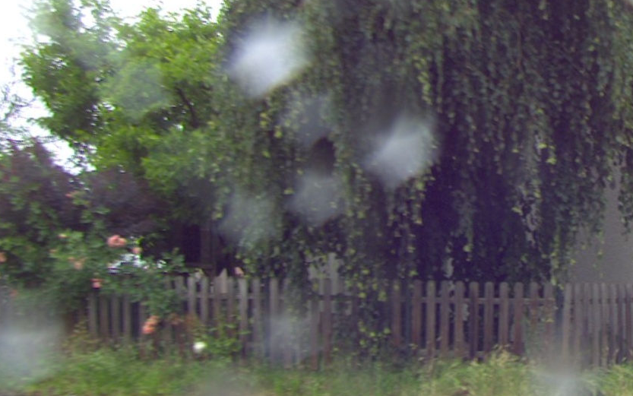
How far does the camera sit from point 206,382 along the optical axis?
826cm

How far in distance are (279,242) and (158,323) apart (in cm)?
171

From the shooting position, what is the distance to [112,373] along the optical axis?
28.9 feet

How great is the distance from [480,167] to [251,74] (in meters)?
2.59

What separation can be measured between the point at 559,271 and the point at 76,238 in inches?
226

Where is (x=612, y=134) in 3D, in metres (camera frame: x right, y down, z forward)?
(2.83, -0.60, 6.92)

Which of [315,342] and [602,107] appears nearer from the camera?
[602,107]

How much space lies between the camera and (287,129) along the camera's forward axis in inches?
304

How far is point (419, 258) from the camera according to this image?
25.5 ft

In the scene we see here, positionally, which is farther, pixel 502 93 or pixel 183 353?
pixel 183 353

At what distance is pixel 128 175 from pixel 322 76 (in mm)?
4492

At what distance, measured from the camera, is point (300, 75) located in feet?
21.0

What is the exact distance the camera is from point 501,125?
687 centimetres

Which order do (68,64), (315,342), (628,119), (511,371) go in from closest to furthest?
(628,119) → (511,371) → (315,342) → (68,64)

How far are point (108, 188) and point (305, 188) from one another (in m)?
3.81

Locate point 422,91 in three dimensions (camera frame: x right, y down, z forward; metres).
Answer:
(0.92, -0.88, 6.55)

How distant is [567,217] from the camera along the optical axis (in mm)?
8582

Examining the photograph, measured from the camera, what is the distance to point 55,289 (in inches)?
384

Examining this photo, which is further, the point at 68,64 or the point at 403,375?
the point at 68,64

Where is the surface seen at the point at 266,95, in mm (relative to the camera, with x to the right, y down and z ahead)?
(-458, -975, 7839)

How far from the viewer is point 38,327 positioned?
1023 centimetres

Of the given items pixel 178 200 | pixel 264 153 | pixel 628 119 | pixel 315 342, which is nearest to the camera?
pixel 628 119

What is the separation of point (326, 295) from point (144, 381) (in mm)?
2112
